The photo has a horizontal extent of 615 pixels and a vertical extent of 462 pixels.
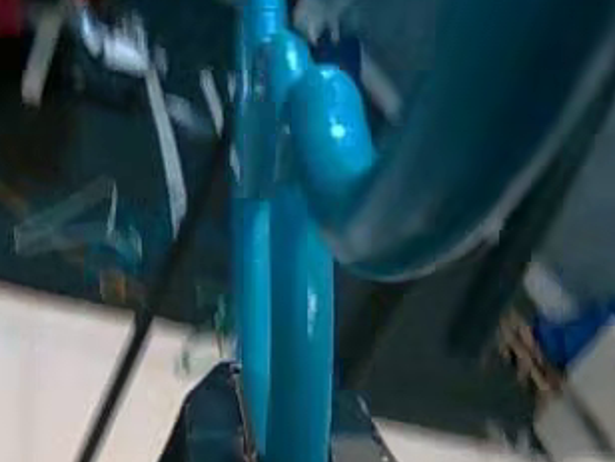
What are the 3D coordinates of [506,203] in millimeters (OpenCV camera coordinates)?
(14, -2, 60)

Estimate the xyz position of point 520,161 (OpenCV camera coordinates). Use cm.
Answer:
(1.4, -0.4, 5.6)

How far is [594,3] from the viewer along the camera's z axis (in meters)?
0.053

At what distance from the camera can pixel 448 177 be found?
5.6 centimetres

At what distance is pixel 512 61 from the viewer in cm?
5.3

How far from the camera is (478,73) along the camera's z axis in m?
0.054

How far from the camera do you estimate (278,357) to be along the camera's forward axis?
0.072 metres

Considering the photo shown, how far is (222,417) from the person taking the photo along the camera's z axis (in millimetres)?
79

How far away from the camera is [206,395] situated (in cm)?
8.7

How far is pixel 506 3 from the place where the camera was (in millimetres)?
53

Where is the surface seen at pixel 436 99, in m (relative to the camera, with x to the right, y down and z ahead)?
(0.008, -0.009, 0.056)

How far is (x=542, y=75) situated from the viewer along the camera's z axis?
2.10 inches
